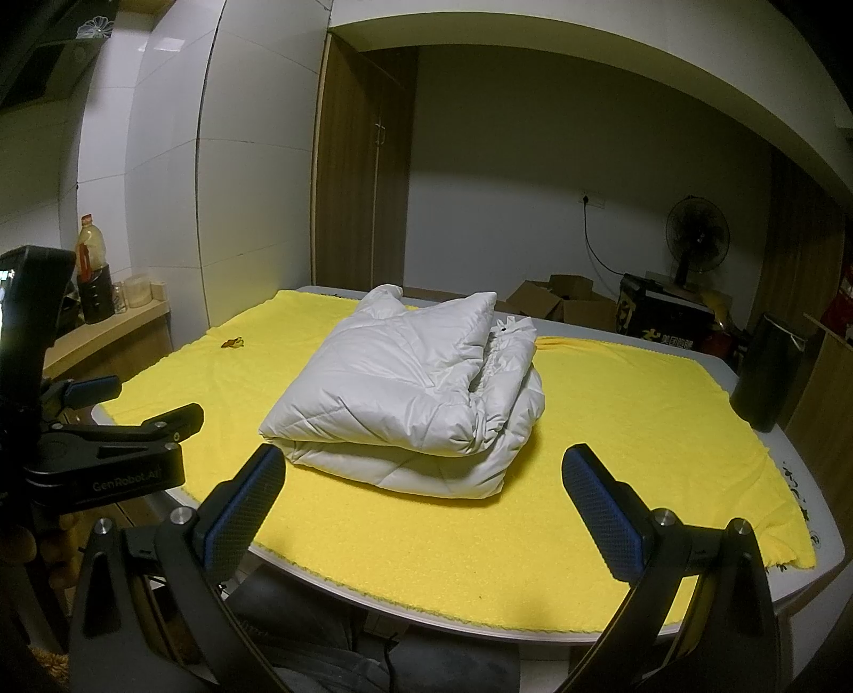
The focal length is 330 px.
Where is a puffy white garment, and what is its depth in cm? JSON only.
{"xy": [427, 400], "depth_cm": 32.5}
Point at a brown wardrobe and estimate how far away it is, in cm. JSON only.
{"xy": [365, 102], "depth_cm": 122.9}
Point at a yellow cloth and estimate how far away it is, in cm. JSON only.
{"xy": [513, 559], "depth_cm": 28.9}
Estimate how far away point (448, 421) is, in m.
0.305
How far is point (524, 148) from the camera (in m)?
1.761
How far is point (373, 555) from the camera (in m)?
0.292
